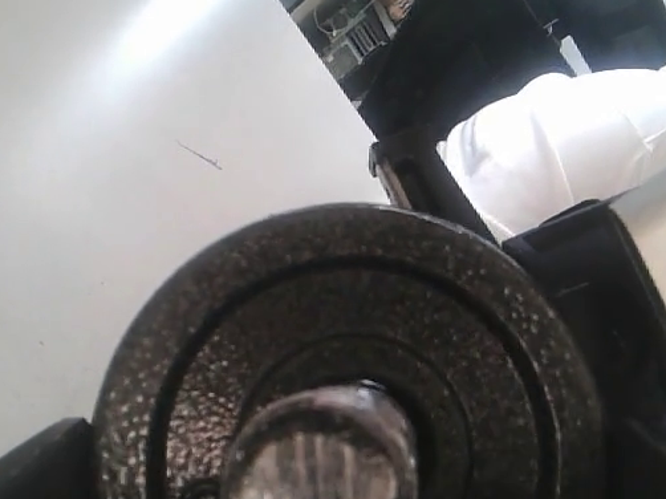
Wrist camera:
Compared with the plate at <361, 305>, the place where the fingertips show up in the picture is lower.
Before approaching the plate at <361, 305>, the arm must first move 0.1 cm right and 2.9 cm up.
